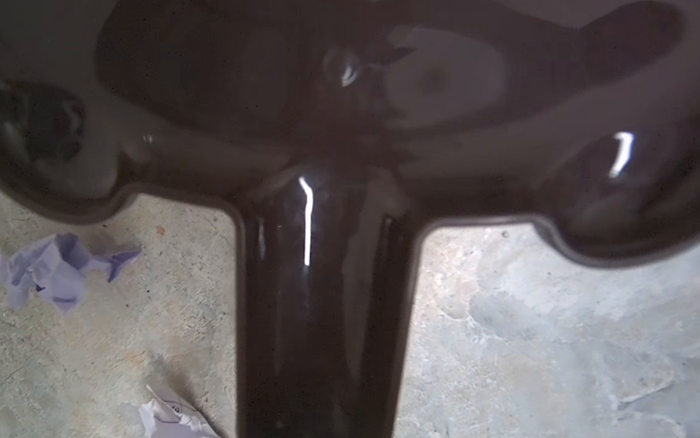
Query: How far are pixel column 428, row 420 and the lavender scrap at column 55, row 269 from each other in cm? Format: JSON
Result: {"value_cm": 15.9}
Query: Is it more than 23 centimetres from the camera to pixel column 490, row 379? Format: JSON
Result: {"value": false}
Query: Please verify whether the lens is less than 8 centimetres from the lavender scrap at column 55, row 269. Format: JSON
Result: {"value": false}
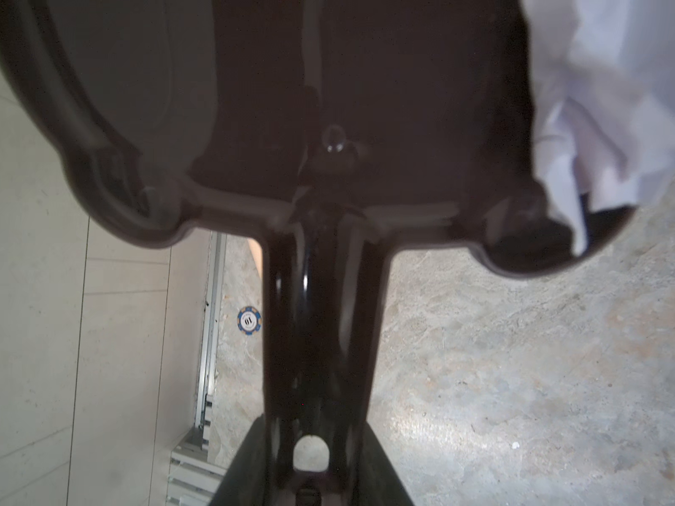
Query: How far are pixel column 483, row 392 and pixel column 487, row 370 from each other in cm? Format: JSON
Result: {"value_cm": 2.6}
Query: Is it more than 40 centimetres from the camera to pixel column 2, row 195? Format: JSON
Result: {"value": false}
Query: Please verify whether the lens is less than 5 centimetres from pixel column 363, row 415. Format: JSON
Result: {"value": false}
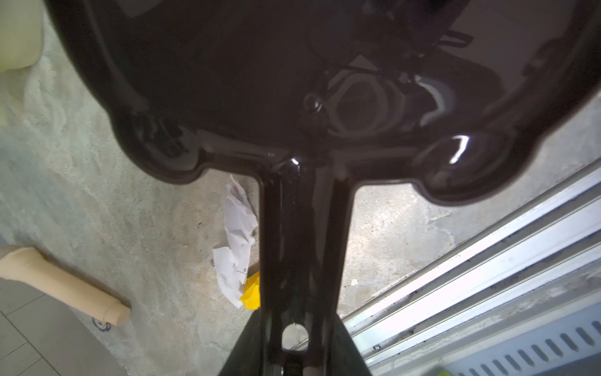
Query: How far are the white scrap at column 237, row 234 and the yellow scrap at column 252, row 291 from each other in cm? Format: JSON
Result: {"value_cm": 5.9}
Query: Is it more than 50 centimetres from the camera to the yellow scrap at column 252, row 291? Format: JSON
Result: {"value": false}
Query: Please verify whether the lens is less than 50 centimetres from the white scrap at column 237, row 234. Format: JSON
Result: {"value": true}
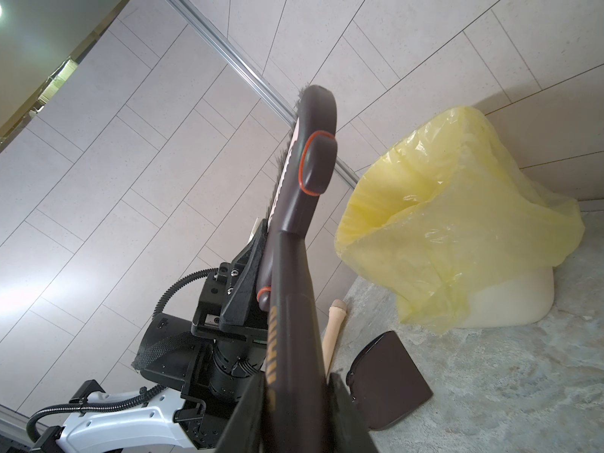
Query: How far are the marbled table at column 549, row 392 and the yellow bag at column 431, row 243 from each other in cm? Format: JSON
Result: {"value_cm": 23.3}
Query: Is it more than 20 centimetres from the camera to the yellow bag at column 431, row 243? Format: JSON
Result: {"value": true}
Query: Please verify whether the lens is less than 30 centimetres from the tiled wall at column 97, row 156. Format: JSON
Result: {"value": false}
